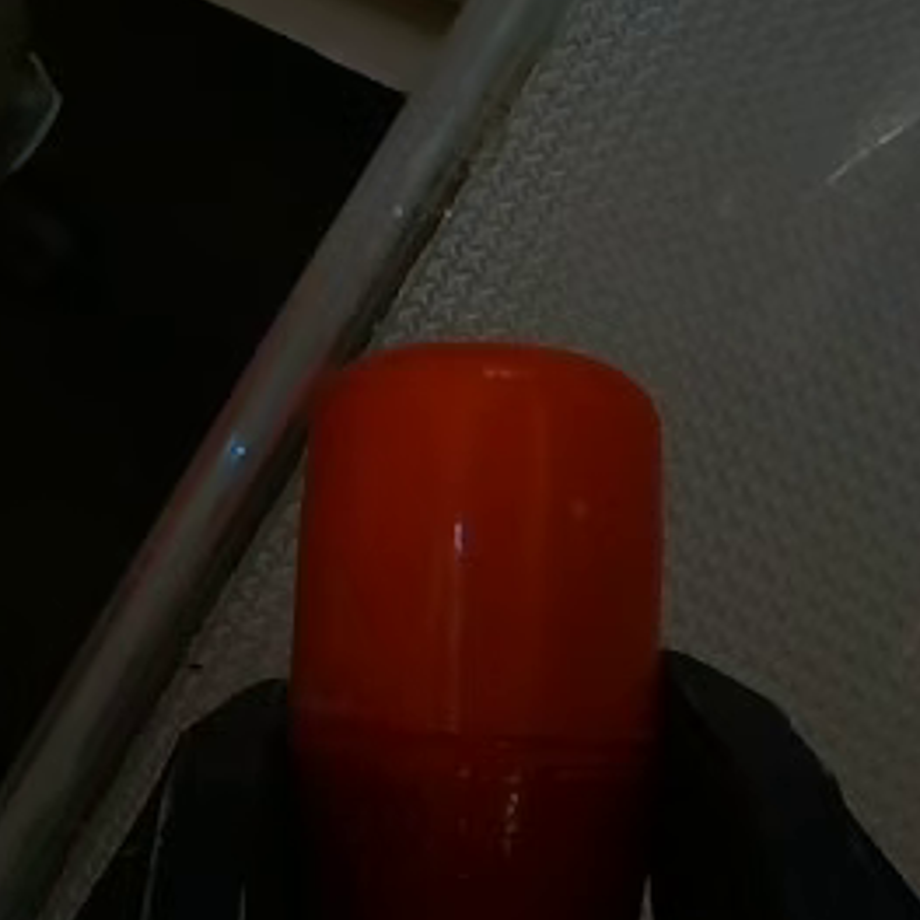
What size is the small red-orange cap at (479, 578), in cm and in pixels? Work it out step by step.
Real span: about 2.5 cm
Opposite edges: (470, 732), (494, 345)
Apparent span = sqrt((494 - 470)^2 + (732 - 345)^2) = 388 px
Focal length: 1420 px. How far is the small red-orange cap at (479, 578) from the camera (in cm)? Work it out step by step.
Depth = focal length * real span / apparent span = 1420 * 2.5 / 388 = 9.1 cm
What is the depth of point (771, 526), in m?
0.13
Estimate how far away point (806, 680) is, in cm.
13.2
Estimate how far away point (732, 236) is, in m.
0.14
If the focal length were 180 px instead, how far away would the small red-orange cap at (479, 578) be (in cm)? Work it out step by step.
Depth = focal length * real span / apparent span = 180 * 2.5 / 388 = 1.2 cm
